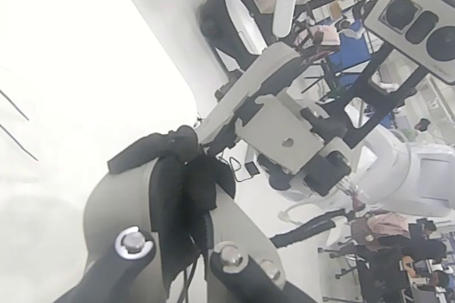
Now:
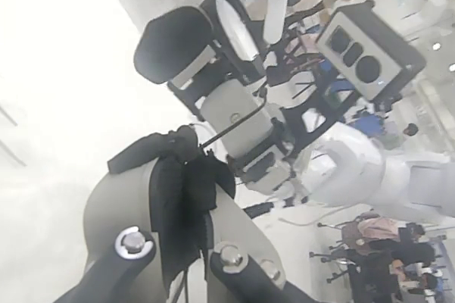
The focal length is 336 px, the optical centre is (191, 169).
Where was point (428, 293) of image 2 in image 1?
[438, 290]
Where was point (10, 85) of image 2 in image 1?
[21, 80]
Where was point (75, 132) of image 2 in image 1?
[85, 126]
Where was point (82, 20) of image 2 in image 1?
[91, 14]
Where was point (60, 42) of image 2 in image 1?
[70, 36]
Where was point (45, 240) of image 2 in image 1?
[56, 234]
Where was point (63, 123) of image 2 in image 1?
[74, 118]
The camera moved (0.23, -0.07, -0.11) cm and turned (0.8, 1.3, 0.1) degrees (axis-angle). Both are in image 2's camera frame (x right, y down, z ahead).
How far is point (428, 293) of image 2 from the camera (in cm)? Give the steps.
In image 1: (438, 290)
Lens distortion: small
Corrected for the turn = (438, 290) rotated by (-0.8, -1.3, -0.1) degrees = (428, 293)
Shift in x = 428 - 428 = 0 px, too small to triangulate
Estimated depth ≈ 329.6 cm
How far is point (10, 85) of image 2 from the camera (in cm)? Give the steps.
In image 1: (21, 80)
Lens distortion: small
Corrected for the turn = (21, 80) rotated by (-0.8, -1.3, -0.1) degrees = (12, 84)
Shift in x = 12 - 10 = 2 px, too small to triangulate
Estimated depth ≈ 36.9 cm
